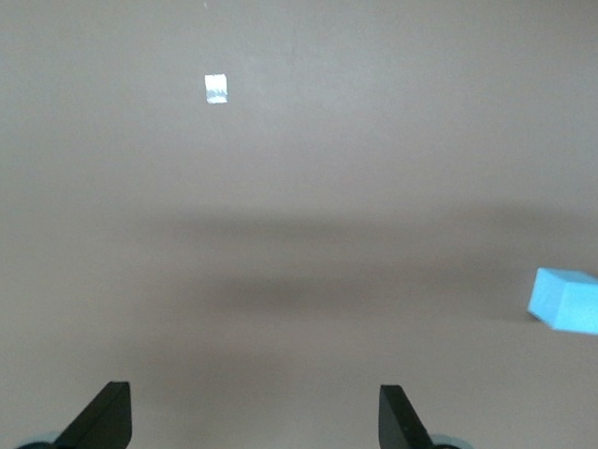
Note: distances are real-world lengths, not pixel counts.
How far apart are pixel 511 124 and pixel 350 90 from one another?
202mm

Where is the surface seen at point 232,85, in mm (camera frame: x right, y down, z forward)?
(-80, -166, 506)

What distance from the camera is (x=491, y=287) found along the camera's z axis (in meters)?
0.57

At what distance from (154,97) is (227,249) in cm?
20.8

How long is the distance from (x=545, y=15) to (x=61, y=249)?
66.0cm

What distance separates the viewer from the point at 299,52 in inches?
19.66

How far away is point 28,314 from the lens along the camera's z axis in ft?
1.86

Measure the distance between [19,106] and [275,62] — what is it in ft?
1.05

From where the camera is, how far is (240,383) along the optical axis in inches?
23.56

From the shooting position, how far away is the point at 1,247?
1.788 ft

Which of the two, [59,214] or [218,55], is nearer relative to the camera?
[218,55]

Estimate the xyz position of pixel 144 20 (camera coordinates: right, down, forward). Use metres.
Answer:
(-0.180, -0.238, 0.487)

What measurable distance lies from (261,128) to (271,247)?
15.3 cm

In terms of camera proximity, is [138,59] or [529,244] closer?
[138,59]

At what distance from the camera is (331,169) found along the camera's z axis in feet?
1.75

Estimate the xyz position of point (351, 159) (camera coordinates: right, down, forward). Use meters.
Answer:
(0.065, -0.080, 0.530)

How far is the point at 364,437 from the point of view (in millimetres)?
622

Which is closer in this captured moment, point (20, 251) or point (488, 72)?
point (488, 72)

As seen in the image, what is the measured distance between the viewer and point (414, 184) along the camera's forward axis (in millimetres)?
539

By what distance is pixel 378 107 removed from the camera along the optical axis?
51.6 cm

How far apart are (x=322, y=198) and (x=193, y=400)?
0.35 metres
